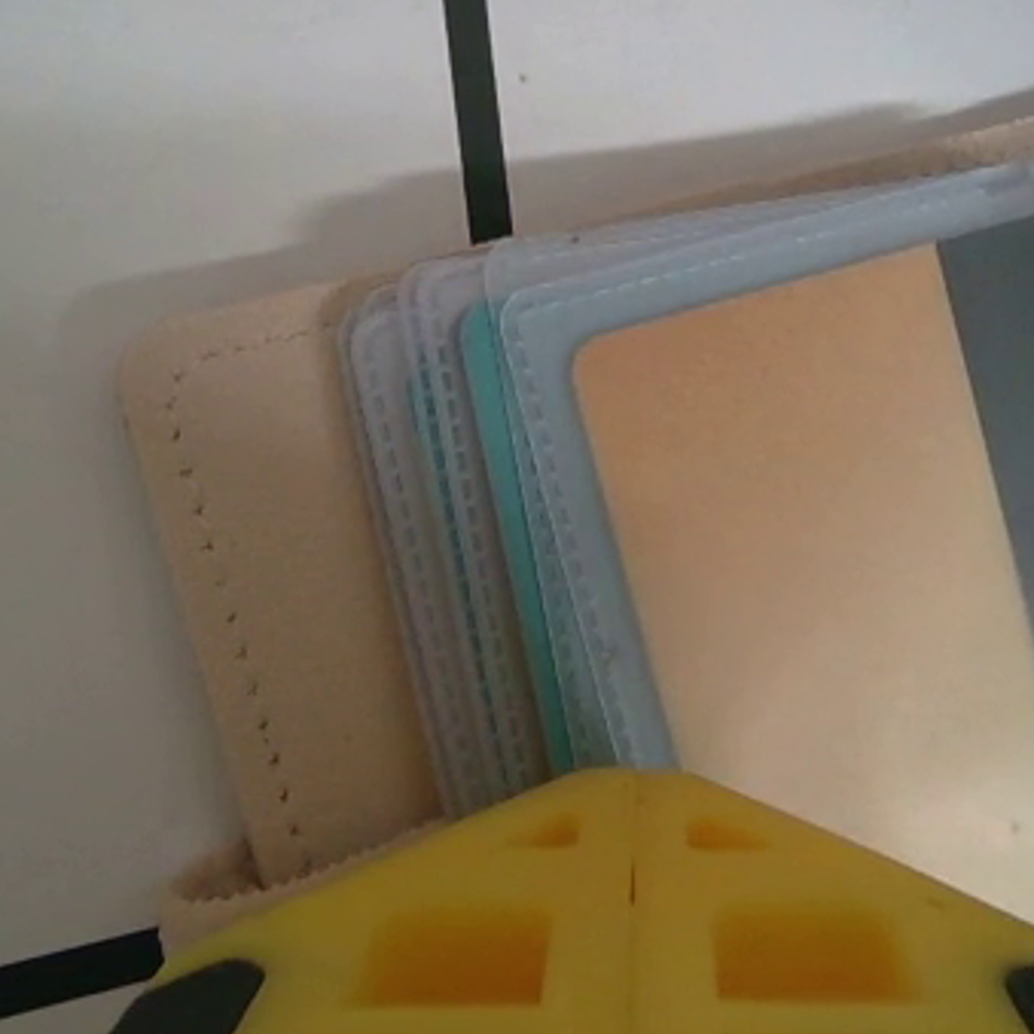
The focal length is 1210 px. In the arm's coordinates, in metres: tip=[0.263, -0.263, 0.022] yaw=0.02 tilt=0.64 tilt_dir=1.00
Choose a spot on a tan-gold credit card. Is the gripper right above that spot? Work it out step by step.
Tan-gold credit card: pixel (822, 538)
Spot straight below the gripper: (568, 784)
Gap right in the picture ≈ 0.017 m
Gap up in the picture ≈ 0.023 m
Picture right, in the arm's axes = (cos(yaw), sin(yaw)) = (cos(0.02), sin(0.02)) = (1.000, 0.020)
Picture up, in the arm's axes = (-sin(yaw), cos(yaw)) = (-0.020, 1.000)
Move = gap right × picture right + gap up × picture up = 0.017 × (1.000, 0.020) + 0.023 × (-0.020, 1.000) = (0.017, 0.023) m
New position = tip + move = (0.263, -0.263) + (0.017, 0.023) = (0.280, -0.240) m
Distance to move = √(0.017² + 0.023²) = 0.029 m
Lined up (within 0.02 m)? 0.029 ≥ 0.02, so no
